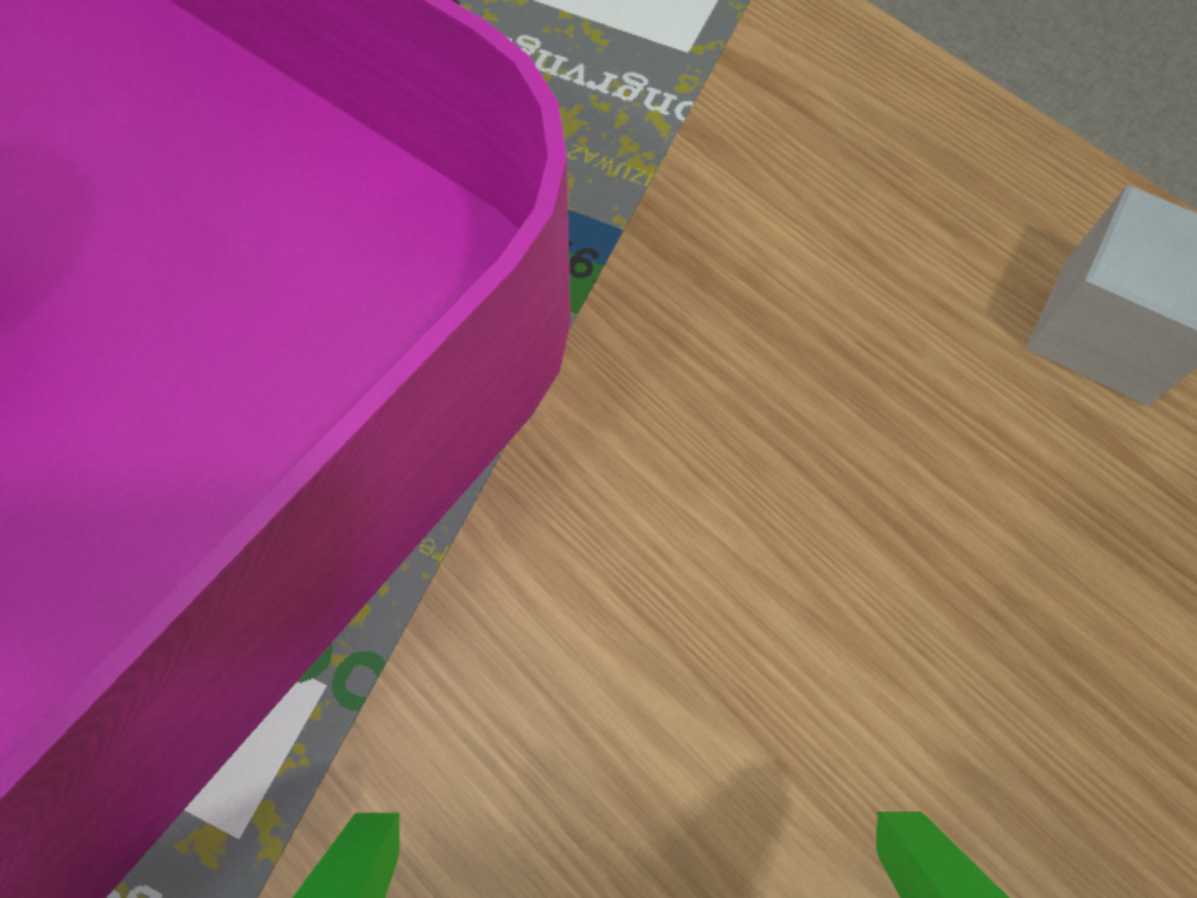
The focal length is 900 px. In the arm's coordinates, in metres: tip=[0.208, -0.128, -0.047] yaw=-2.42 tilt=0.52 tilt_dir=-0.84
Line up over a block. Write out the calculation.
Block: at (1128, 300)
Spot straight below the gripper: (628, 834)
Gap right in the picture ≈ 0.113 m
Gap up in the picture ≈ 0.111 m
Picture right, in the arm's axes = (cos(yaw), sin(yaw)) = (cos(-2.42), sin(-2.42)) = (-0.751, -0.661)
Picture up, in the arm's axes = (-sin(yaw), cos(yaw)) = (0.661, -0.751)
Move = gap right × picture right + gap up × picture up = 0.113 × (-0.751, -0.661) + 0.111 × (0.661, -0.751) = (-0.011, -0.158) m
Goal = tip + move = (0.208, -0.128) + (-0.011, -0.158) = (0.197, -0.286) m
Distance to move = √((-0.011)² + (-0.158)²) = 0.158 m
Lined up before moving (within 0.02 m)? 0.158 ≥ 0.02, so no
